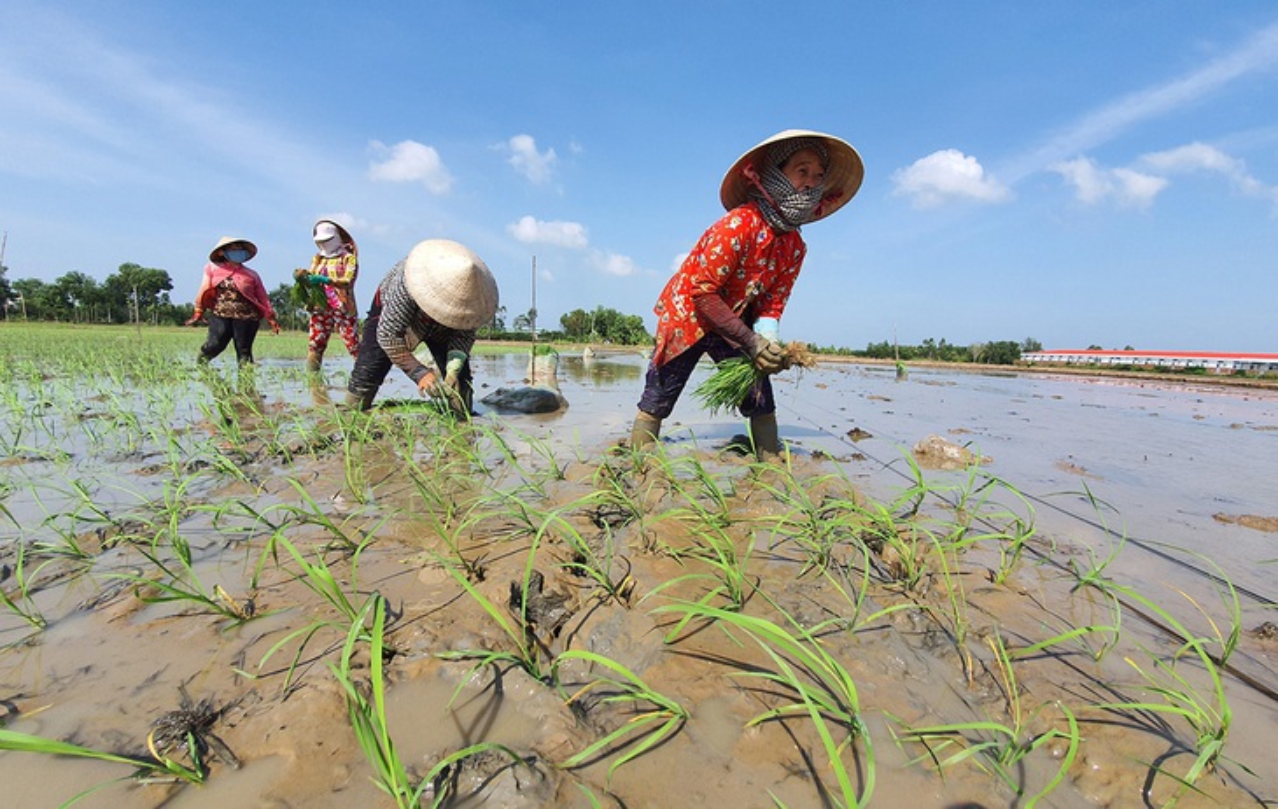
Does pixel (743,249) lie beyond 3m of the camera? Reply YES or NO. NO
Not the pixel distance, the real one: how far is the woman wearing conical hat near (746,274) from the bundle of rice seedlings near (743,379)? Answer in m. That's roughly 0.3m.
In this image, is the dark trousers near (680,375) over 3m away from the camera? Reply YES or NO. NO
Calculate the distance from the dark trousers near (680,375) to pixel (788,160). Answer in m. ~0.7m
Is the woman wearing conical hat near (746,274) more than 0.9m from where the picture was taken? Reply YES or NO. YES
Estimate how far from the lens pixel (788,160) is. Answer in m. Estimated at 1.7m.
